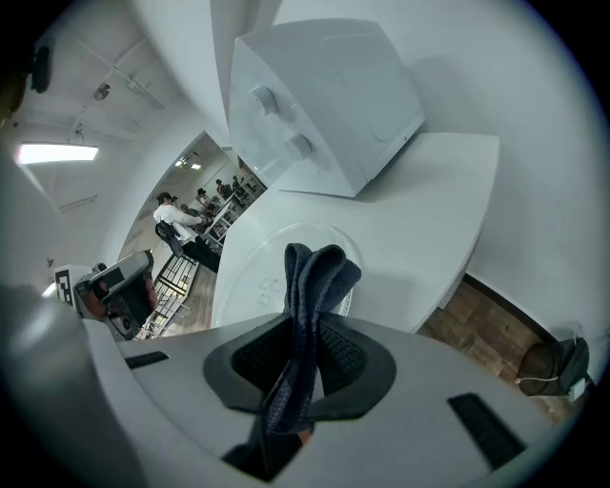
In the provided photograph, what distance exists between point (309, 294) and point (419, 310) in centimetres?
8.8

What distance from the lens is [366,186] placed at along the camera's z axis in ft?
0.730

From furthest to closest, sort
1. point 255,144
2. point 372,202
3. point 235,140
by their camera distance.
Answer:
point 235,140
point 255,144
point 372,202

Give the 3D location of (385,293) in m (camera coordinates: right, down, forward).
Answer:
(0.072, 0.046, 0.114)

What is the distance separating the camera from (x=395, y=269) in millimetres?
121

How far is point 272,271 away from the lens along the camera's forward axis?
233 millimetres

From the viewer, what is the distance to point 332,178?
0.195 metres

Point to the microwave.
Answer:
[324, 96]

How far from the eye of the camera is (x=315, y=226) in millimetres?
239

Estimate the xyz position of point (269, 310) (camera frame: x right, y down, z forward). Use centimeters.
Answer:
(-4.8, 9.3, 18.1)

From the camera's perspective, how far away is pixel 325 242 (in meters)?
0.200

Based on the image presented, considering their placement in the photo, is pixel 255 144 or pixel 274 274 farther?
pixel 255 144

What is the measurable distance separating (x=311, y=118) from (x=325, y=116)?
0.064ft

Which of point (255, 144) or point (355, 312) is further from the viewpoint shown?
point (255, 144)

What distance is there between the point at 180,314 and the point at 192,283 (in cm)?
109.7

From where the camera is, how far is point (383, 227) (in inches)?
6.20

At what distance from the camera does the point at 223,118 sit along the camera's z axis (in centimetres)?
118.1

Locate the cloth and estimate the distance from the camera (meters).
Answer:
(320, 273), 0.095 meters

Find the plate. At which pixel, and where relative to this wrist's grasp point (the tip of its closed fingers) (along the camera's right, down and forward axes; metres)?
(256, 276), offset (-0.080, 0.012, 0.145)

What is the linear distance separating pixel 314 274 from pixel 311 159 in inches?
6.71
